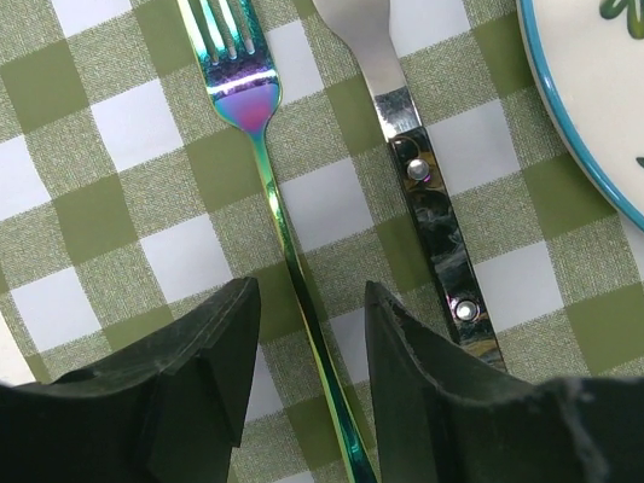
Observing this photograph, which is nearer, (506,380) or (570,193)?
(506,380)

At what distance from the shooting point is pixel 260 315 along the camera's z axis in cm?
16.0

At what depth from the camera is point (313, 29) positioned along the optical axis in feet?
0.49

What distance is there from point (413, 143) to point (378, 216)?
2.6 cm

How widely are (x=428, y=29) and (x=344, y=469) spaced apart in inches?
5.87

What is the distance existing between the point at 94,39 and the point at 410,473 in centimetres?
16.0

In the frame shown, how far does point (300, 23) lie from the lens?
15.0 centimetres

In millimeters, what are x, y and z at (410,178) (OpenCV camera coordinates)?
(27, -19, 143)

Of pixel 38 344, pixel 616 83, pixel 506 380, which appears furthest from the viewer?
pixel 38 344

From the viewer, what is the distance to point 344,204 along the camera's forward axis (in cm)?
15.4

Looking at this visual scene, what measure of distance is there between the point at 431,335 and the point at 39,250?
13.7cm

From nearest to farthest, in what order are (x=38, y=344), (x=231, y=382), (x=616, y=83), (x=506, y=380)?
(x=506, y=380), (x=231, y=382), (x=616, y=83), (x=38, y=344)

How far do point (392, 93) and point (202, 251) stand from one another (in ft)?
0.26

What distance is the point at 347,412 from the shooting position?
0.16 metres

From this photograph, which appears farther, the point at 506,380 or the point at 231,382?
the point at 231,382

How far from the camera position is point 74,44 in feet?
0.51

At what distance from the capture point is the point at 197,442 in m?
0.08

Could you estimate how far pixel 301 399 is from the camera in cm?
16.2

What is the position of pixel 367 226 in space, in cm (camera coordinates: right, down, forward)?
(1.5, -0.5, 15.5)

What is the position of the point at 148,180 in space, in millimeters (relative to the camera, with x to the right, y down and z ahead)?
(-58, -20, 158)

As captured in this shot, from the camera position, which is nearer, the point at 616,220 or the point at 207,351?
the point at 207,351

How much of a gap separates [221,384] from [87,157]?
0.334 ft

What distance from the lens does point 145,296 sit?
0.16 m
